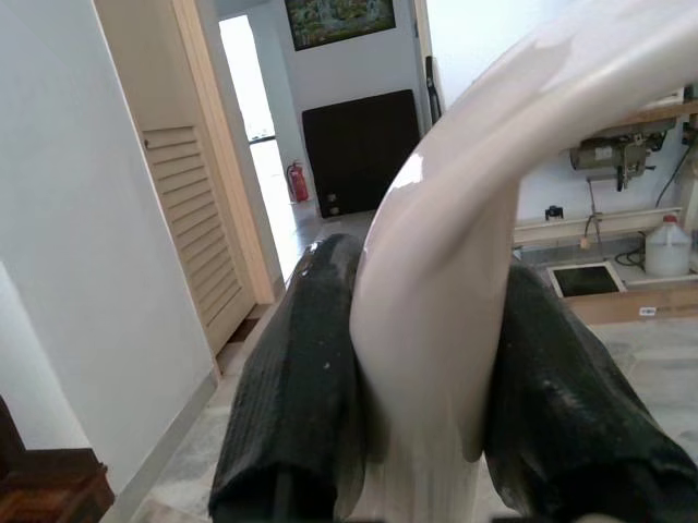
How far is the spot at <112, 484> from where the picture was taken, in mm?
1008

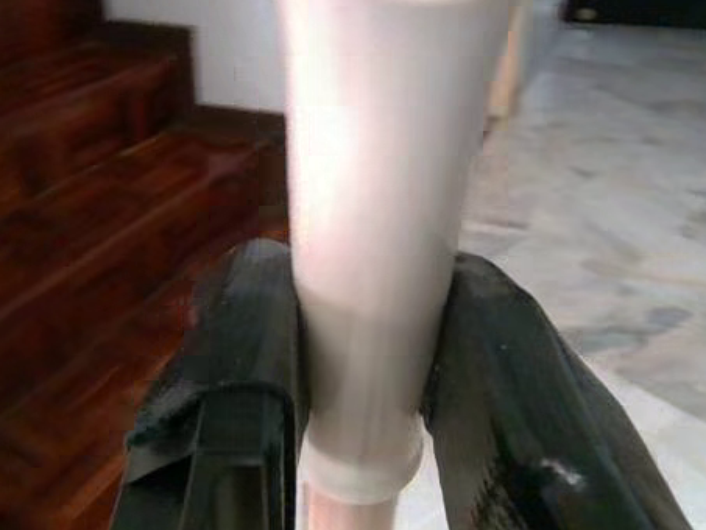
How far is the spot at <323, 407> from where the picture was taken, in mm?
89

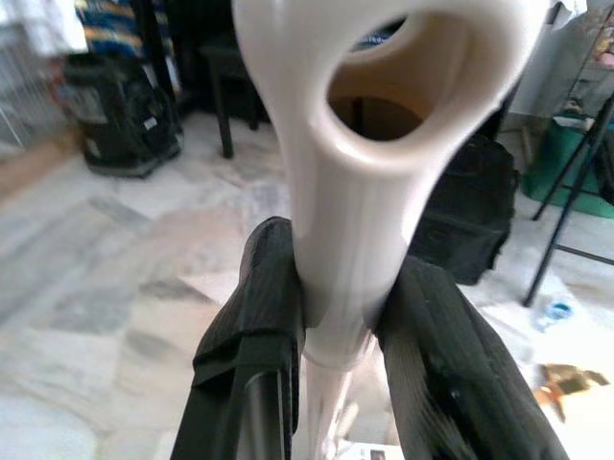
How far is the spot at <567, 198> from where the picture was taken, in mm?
936

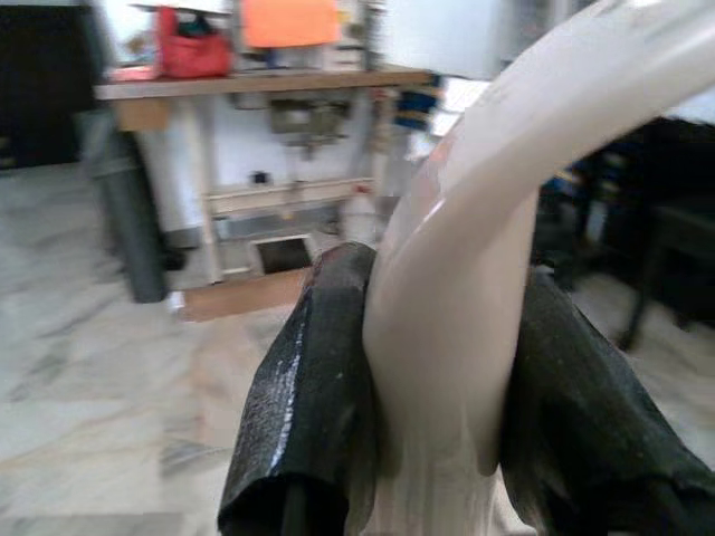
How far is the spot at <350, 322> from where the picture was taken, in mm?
61

